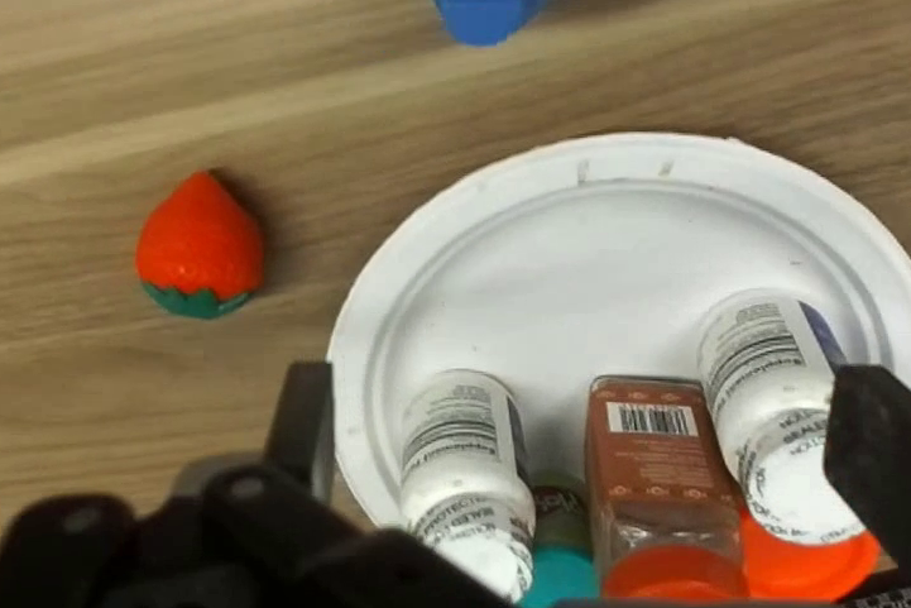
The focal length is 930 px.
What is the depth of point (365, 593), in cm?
8.8
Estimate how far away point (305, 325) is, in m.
0.359
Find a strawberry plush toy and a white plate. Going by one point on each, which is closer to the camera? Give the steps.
Strawberry plush toy: pixel (200, 245), depth: about 30.4 cm
White plate: pixel (542, 283), depth: about 33.6 cm
Comparison: 30.4 < 33.6
Closer to the camera: strawberry plush toy
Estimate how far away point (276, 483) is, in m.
0.116
